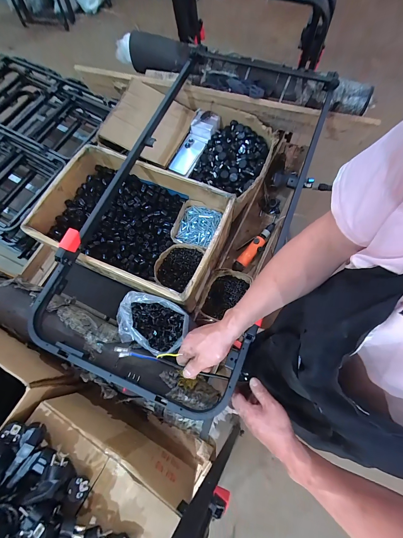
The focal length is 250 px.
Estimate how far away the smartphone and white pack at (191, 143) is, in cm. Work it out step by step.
Opposite edges: (211, 111), (179, 175)
True size: about 25.5 cm
Apparent size = sqrt((211 - 179)^2 + (175 - 111)^2) = 72 px
Distance from the camera = focal length * true size / apparent size = 250 * 25.5 / 72 = 88.5 cm
